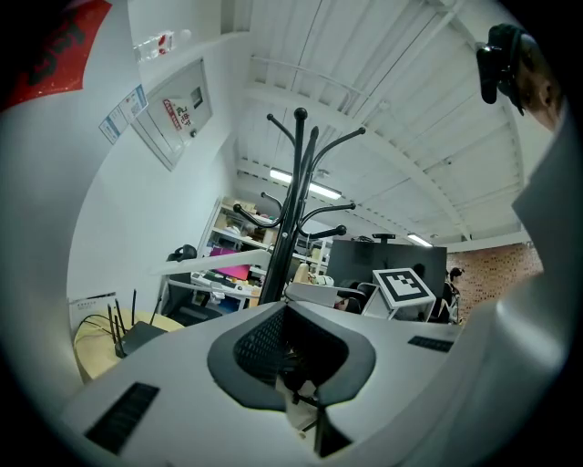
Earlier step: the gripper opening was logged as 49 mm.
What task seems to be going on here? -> It isn't clear from this one view, but the camera device seems to be in use in a workroom with a person close by.
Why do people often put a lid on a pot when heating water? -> A lid keeps heat and steam in, so the water boils sooner.
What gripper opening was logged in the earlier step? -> The gripper opening was logged as 49 mm.
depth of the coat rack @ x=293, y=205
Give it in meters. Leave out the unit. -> 0.31
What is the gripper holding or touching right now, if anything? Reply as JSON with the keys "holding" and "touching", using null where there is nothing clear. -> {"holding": null, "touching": null}
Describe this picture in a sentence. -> A wide fisheye view shows a white-walled workroom with a black stand with curved arms in the middle, cluttered shelves and a black-and-white square marker behind it, a router with antennas on the left, and part of a person's head at the upper right.
